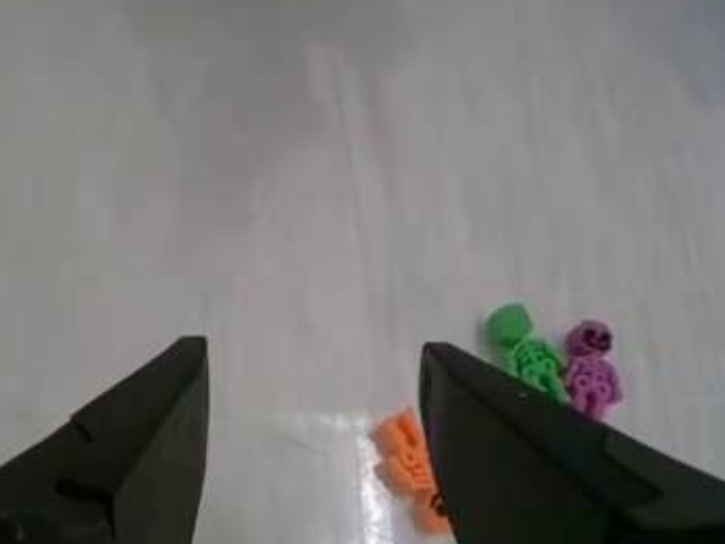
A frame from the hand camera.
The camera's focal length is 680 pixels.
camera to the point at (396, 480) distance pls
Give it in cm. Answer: 21.9 centimetres
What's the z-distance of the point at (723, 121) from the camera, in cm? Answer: 32.5 centimetres
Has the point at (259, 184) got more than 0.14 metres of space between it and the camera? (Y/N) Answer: Y
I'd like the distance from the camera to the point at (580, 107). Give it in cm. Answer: 31.1 centimetres
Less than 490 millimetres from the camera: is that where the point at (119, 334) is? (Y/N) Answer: Y
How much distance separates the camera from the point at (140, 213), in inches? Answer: 9.7 inches
